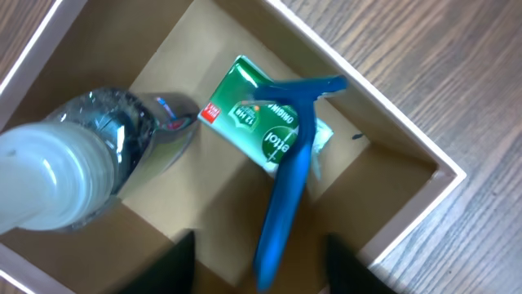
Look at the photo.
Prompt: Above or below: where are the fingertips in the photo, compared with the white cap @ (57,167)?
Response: below

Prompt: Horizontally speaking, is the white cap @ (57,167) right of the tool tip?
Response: no

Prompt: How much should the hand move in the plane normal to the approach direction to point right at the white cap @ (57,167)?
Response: left: 7.4 cm; up: 2.3 cm

